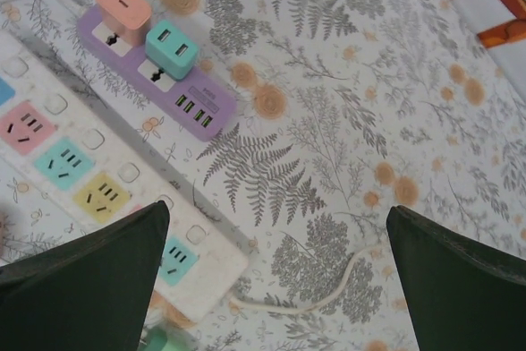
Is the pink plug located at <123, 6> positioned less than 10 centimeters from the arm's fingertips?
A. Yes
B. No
B. No
